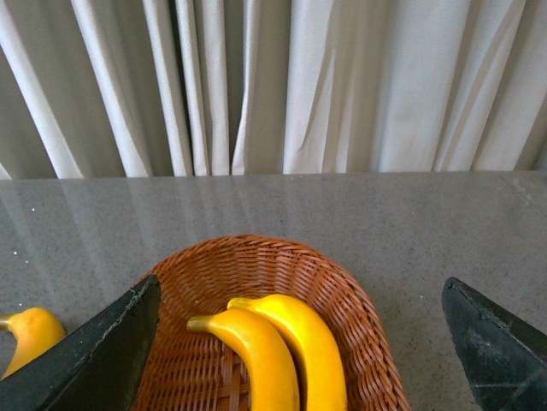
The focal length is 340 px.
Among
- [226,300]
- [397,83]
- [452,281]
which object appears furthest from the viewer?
[397,83]

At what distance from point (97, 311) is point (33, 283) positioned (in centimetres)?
10.9

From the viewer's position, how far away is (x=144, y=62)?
0.58 metres

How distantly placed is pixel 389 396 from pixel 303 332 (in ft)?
0.27

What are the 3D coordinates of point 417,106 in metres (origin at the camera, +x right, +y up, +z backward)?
(0.245, 0.175, -0.577)

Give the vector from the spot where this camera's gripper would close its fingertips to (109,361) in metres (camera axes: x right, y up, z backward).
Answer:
(-0.043, -0.010, 0.028)

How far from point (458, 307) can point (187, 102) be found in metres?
0.58

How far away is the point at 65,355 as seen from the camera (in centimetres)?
6.6

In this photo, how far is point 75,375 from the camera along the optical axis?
62 millimetres

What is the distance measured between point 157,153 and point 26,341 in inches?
16.75

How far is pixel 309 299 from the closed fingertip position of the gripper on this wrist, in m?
0.28

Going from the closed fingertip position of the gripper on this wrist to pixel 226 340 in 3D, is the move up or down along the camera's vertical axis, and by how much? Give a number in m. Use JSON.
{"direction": "down", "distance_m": 0.097}

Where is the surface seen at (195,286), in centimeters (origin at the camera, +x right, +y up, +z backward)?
(-8.7, -8.5, -37.5)

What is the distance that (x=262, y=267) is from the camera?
388 mm

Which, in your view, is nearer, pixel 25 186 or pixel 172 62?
pixel 172 62

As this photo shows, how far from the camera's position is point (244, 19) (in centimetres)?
50.5

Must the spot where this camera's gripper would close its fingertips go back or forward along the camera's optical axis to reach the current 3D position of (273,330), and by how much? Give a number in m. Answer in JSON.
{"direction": "forward", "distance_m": 0.200}

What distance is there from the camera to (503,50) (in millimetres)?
511

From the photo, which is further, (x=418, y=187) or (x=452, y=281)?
(x=418, y=187)

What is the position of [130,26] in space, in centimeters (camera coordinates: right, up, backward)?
(-23.4, 29.8, -55.1)

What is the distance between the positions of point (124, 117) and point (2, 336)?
380 millimetres

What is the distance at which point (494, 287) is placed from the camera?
40.9 cm

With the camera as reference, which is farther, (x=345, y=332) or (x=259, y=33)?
(x=259, y=33)

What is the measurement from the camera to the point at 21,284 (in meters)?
0.43

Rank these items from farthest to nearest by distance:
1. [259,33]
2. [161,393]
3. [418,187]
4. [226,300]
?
[418,187]
[259,33]
[226,300]
[161,393]

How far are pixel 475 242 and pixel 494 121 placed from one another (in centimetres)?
25.9

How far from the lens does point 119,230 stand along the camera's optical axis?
1.705ft
